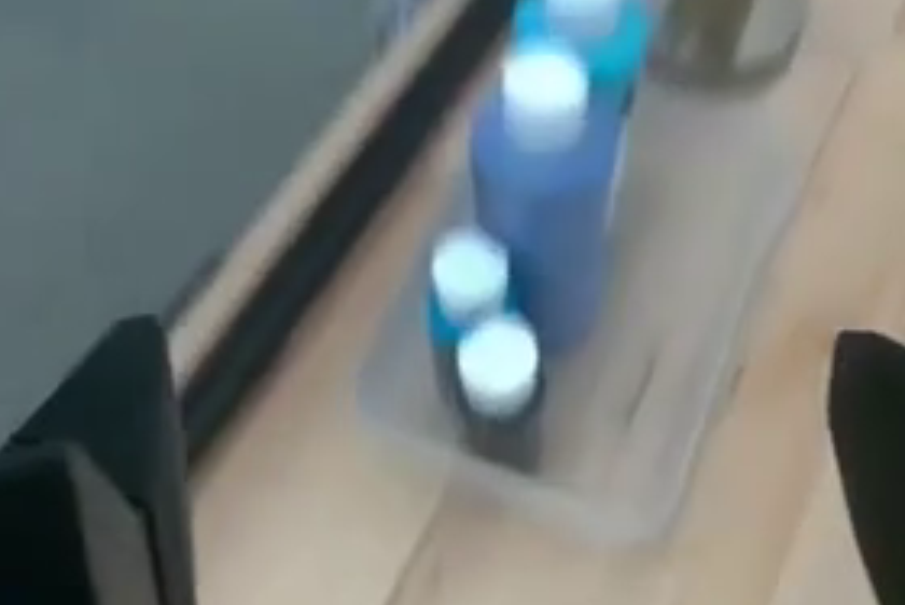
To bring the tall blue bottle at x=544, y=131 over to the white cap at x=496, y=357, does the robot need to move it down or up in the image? Down
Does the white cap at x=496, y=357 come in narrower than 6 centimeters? Yep
